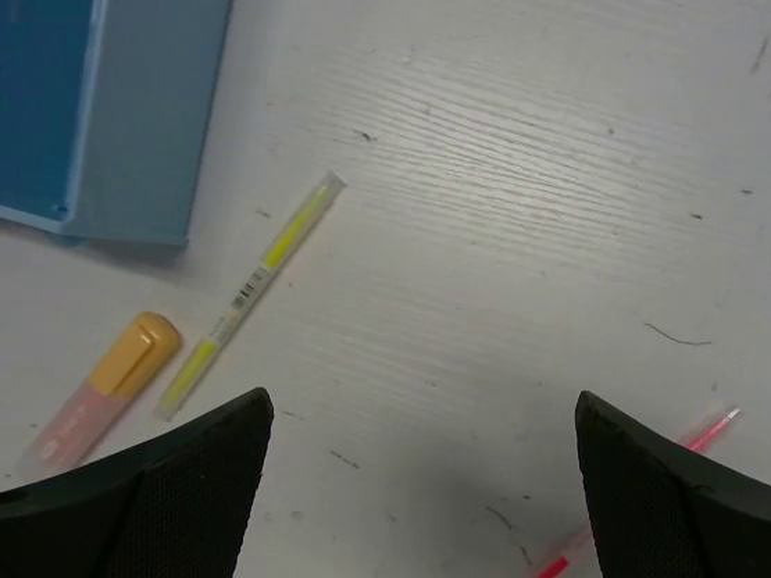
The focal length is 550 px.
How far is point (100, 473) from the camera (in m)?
0.089
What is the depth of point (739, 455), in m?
0.236
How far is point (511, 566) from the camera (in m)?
0.258
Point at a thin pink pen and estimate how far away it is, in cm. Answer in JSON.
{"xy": [548, 577], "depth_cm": 25.5}
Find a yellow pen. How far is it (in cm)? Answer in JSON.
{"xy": [316, 204], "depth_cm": 25.6}
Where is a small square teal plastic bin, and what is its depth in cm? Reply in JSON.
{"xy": [109, 79], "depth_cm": 19.8}
